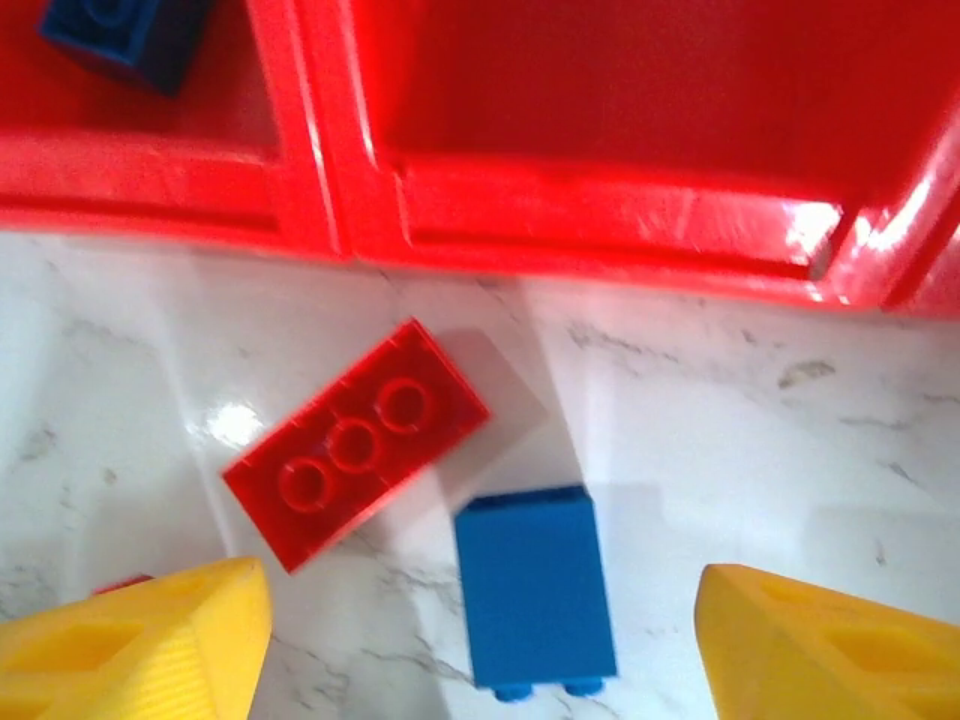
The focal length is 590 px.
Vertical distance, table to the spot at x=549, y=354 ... 0.0 centimetres
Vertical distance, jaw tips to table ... 6.9 centimetres
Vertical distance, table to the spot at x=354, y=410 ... 2.0 centimetres
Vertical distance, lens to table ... 16.4 centimetres
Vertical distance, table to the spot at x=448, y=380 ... 2.3 centimetres
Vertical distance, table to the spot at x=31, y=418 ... 0.0 centimetres
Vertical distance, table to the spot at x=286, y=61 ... 6.5 centimetres
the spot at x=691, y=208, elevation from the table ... 4.1 centimetres
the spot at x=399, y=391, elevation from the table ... 2.1 centimetres
